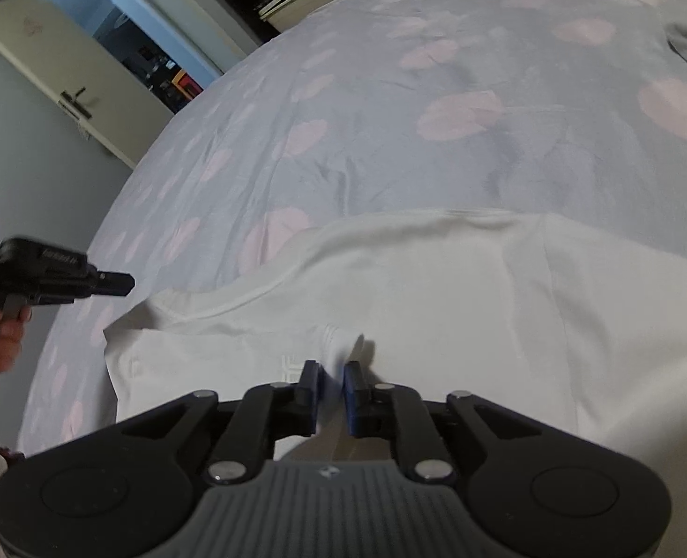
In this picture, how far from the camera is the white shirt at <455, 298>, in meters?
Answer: 0.166 meters
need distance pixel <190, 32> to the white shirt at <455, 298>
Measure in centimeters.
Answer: 379.6 centimeters
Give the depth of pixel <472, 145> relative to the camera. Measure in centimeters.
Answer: 21.7 centimeters
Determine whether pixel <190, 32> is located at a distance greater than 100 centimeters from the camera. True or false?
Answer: true
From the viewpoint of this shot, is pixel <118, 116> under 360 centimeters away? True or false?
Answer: true
